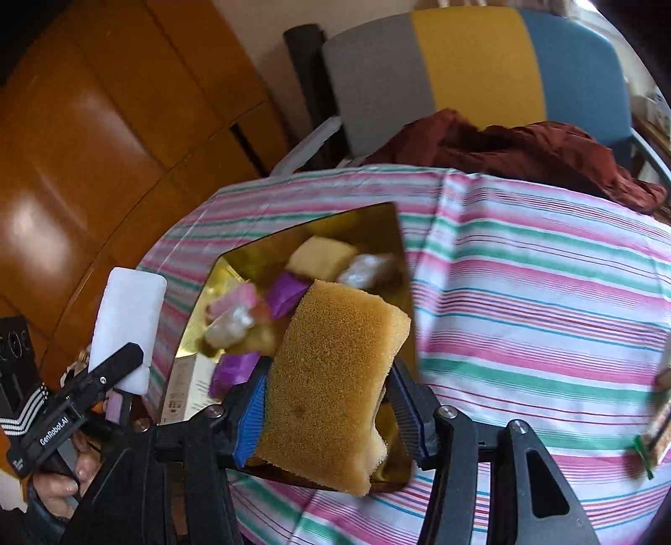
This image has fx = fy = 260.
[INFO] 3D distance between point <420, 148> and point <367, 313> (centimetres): 48.7
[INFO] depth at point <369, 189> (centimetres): 39.8
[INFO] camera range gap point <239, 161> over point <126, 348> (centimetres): 91.5
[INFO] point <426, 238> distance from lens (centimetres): 28.8
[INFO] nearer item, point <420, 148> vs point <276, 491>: point <276, 491>
